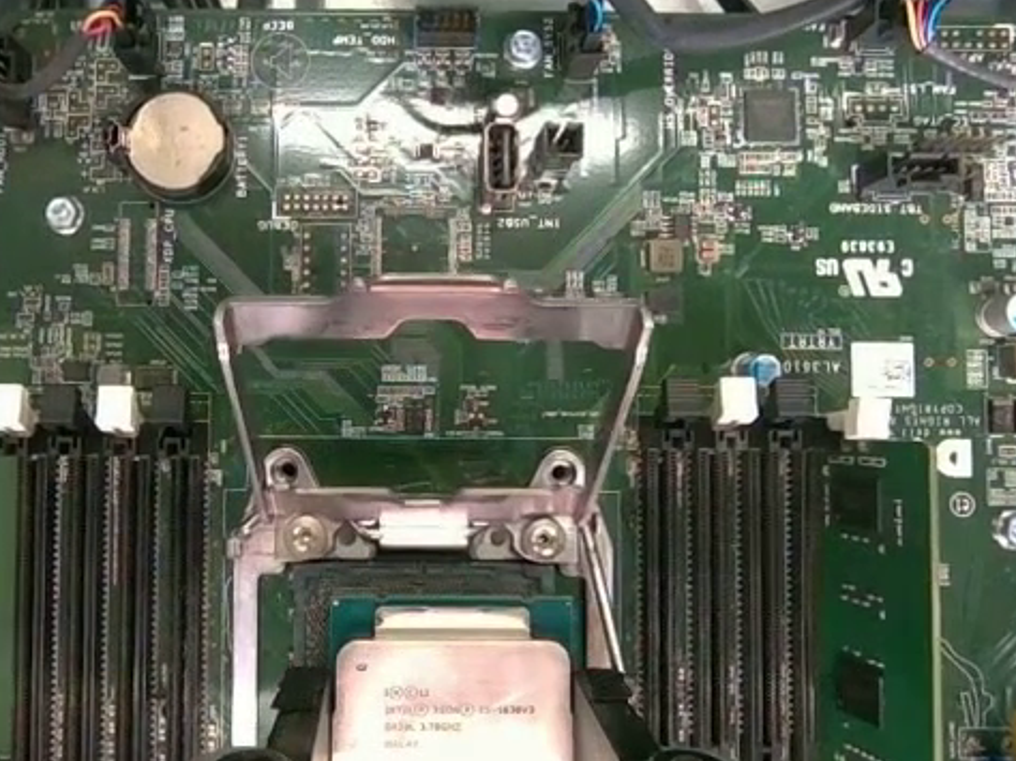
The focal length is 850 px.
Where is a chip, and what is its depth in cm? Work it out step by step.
Pixel: (770, 106)
Edges: (742, 115), (796, 115)
Span in pixels = 796 - 742 = 54 px
Physical span ≈ 1.1 cm
Depth = focal length × physical span / span in pixels = 850 × 1.1 / 54 = 17.3 cm
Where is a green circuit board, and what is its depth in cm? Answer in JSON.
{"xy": [764, 196], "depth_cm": 17.5}
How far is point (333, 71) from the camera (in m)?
0.18
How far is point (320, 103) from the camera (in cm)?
17.6
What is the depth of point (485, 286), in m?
0.17
